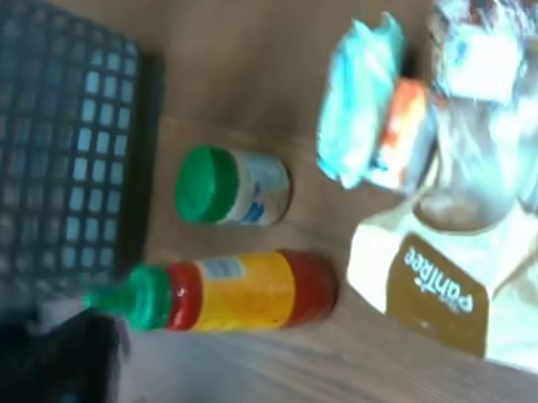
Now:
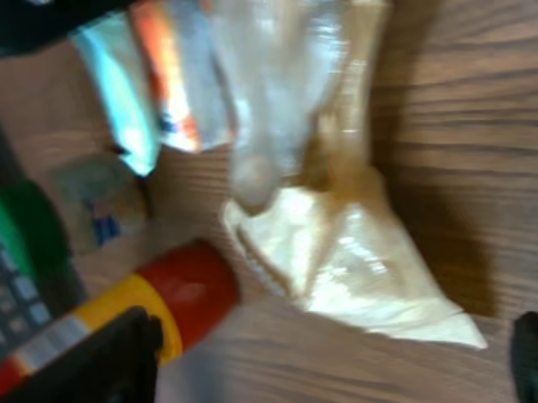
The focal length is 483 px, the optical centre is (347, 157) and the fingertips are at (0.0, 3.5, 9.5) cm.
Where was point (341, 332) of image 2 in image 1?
[419, 367]
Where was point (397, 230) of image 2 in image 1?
out of view
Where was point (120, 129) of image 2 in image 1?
[335, 151]
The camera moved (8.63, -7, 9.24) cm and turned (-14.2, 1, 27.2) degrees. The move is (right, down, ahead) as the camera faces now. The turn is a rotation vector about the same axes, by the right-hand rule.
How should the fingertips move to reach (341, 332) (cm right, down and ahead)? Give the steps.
In image 1: (419, 367)
Lens distortion: small
Corrected for the turn = (419, 367) rotated by (14.2, -1, -27.2) degrees = (462, 190)
Parallax in y = 190 - 332 = -142 px
Pixels from centre = 190 - 157 = 33 px
Depth = (focal length * move down - pixels from centre * move ahead) / parallax = (483 * (-7) - 33 * 9.24) / (-142) = (-3381 - 304.92) / (-142) = -3685.92 / (-142) = 26.0 cm
Right of the camera = (x - centre x) * depth / focal length = (341 - 347) * 26.0 / 483 = -0.3 cm
Down from the camera = (y - centre y) * depth / focal length = (332 - 157) * 26.0 / 483 = 9.4 cm
Offset = (right, down, depth) - fingertips = (-0.3, 9.4, 26.0) - (0.0, 3.5, 9.5) = (-0.3, 5.9, 16.5) cm
Between the fingers? no
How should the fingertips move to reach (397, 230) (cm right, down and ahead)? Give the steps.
In image 1: out of view, so can't triangulate
Depth: about 16.1 cm
Right of the camera = (x - centre x) * depth / focal length = (397 - 347) * 16.1 / 483 = 1.7 cm
Down from the camera = (y - centre y) * depth / focal length = (230 - 157) * 16.1 / 483 = 2.4 cm
Offset = (right, down, depth) - fingertips = (1.7, 2.4, 16.1) - (0.0, 3.5, 9.5) = (1.7, -1.1, 6.6) cm
Between the fingers? no
